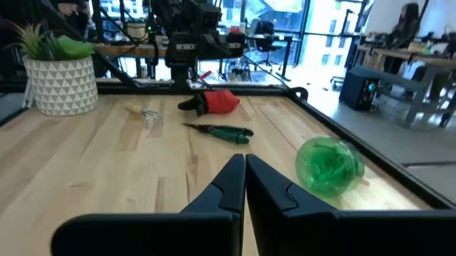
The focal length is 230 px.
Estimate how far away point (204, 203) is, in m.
0.062
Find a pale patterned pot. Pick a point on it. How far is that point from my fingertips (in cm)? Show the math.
Where the fingertips would meet: at (249, 165), depth ≈ 10.9 cm
Pale patterned pot: at (60, 79), depth ≈ 49.8 cm
Ahead = object depth - fingertip depth = 49.8 - 10.9 = 38.9 cm
Right of the fingertips ≈ -37.0 cm
Down from the fingertips ≈ -12.0 cm
Distance = √(ahead² + right² + down²) = √(38.9² + (-37.0)² + (-12.0)²) = 55.0 cm
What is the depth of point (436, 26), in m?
3.122
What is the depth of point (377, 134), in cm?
265.2
